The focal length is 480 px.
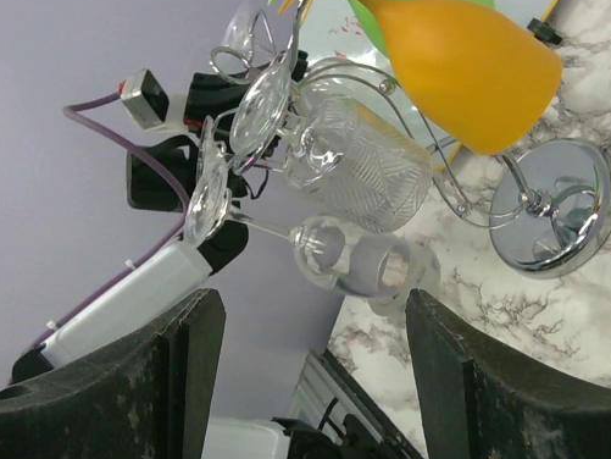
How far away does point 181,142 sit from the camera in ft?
1.732

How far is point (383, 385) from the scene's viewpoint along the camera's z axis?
2.172 ft

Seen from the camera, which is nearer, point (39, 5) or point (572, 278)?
point (572, 278)

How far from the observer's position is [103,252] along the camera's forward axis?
74.4 centimetres

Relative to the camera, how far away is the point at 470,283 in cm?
56.6

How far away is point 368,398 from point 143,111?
48.8 cm

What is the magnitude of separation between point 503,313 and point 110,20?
2.135 ft

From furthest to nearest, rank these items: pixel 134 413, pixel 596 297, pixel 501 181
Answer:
1. pixel 501 181
2. pixel 596 297
3. pixel 134 413

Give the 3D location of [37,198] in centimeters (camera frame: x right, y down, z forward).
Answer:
(-38.4, -4.4, 70.2)

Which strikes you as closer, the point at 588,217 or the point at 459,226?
the point at 588,217

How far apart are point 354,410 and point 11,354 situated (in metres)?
0.520

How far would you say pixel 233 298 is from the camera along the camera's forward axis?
2.708ft

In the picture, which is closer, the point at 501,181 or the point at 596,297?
the point at 596,297

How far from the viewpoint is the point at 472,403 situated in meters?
0.076

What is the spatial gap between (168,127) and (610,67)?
451 millimetres

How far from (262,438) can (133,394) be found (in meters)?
0.513

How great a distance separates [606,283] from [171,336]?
1.401ft

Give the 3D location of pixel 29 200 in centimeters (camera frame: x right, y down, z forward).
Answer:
(-39.3, -4.1, 69.9)

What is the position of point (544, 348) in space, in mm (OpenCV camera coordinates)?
(232, 115, 447)

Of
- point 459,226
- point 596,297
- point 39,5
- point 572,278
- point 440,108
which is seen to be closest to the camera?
point 440,108

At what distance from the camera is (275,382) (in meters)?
0.882

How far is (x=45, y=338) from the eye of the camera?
18.38 inches

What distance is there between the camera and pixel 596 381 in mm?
392
